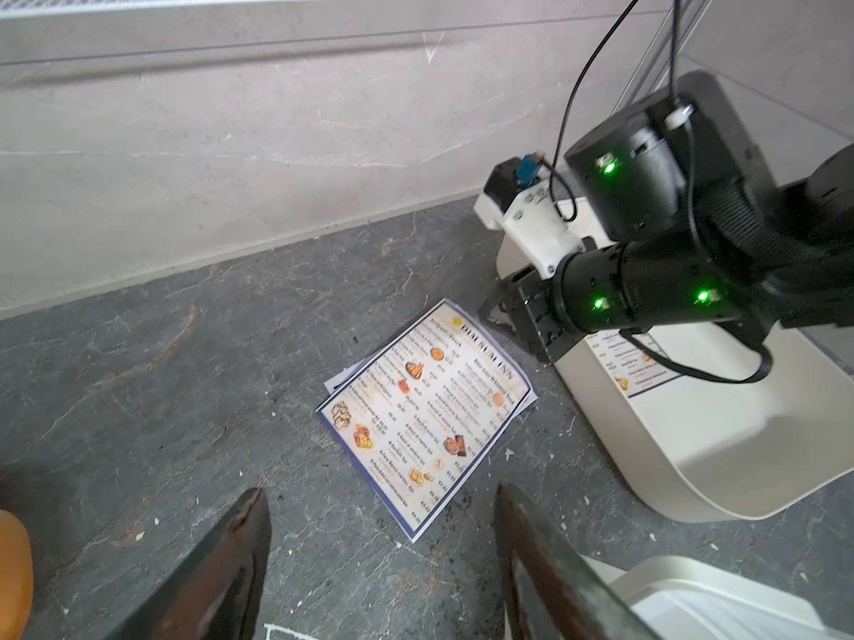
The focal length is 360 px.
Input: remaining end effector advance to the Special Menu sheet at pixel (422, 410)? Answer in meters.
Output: 0.235 m
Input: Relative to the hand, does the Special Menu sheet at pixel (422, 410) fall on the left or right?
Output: Right
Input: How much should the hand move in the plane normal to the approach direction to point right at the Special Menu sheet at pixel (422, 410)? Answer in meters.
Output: 0.045 m to the right / 0.180 m down
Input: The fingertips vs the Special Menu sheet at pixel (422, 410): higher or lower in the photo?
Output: Lower
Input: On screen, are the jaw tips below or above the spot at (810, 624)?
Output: Above
